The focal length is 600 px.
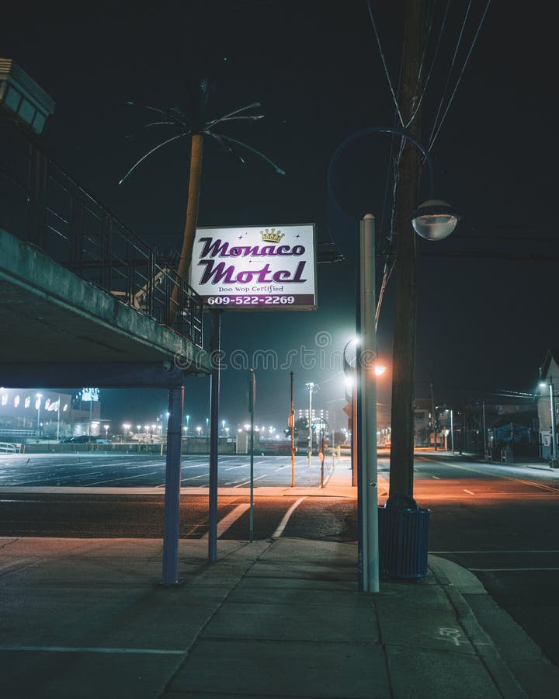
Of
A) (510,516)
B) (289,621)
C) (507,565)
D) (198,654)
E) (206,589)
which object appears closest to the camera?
(198,654)

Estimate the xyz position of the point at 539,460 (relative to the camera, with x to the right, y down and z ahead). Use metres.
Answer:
(22.62, 9.64, 52.53)

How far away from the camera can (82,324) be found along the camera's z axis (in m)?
5.64

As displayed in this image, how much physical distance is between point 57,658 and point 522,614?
5.06 metres

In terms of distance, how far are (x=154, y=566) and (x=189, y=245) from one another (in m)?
5.84

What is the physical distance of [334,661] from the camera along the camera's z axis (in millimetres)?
5074

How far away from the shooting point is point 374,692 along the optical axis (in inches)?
175

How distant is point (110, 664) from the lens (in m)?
4.96

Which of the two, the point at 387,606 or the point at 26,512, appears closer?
the point at 387,606

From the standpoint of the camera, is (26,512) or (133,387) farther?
(26,512)

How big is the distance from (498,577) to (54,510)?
12.4 meters

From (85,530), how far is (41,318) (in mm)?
9390

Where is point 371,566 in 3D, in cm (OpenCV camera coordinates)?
(114, 269, 747)

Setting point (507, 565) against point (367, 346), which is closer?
point (367, 346)

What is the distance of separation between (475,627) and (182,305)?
5.99 meters

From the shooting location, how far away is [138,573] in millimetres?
8547

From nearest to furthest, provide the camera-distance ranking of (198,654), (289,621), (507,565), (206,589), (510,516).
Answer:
(198,654) < (289,621) < (206,589) < (507,565) < (510,516)

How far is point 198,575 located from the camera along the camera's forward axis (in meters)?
8.47

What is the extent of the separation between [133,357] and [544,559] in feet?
25.1

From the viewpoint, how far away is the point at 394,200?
1330 centimetres

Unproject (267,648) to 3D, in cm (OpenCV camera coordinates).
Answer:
(-11, 267, 540)

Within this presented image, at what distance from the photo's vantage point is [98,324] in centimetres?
565

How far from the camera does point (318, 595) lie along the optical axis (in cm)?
732
